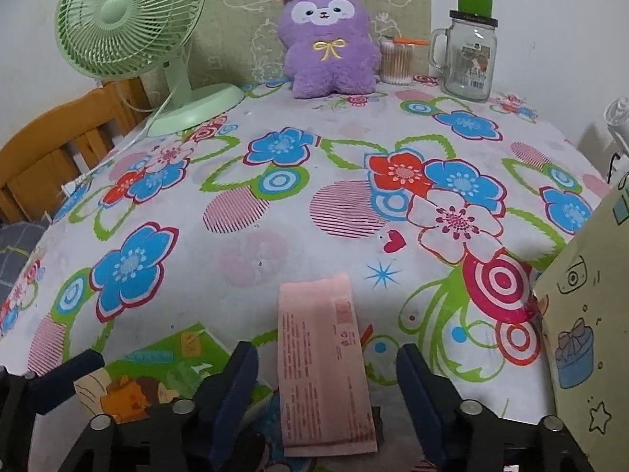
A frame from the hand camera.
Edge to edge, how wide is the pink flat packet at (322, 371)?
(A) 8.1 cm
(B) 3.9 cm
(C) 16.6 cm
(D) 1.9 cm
B
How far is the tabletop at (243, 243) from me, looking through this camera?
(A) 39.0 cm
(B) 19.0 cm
B
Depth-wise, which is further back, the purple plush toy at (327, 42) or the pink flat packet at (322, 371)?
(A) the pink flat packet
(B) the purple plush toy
B
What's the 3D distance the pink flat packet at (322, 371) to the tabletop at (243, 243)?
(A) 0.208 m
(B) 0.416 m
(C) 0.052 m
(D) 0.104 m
D
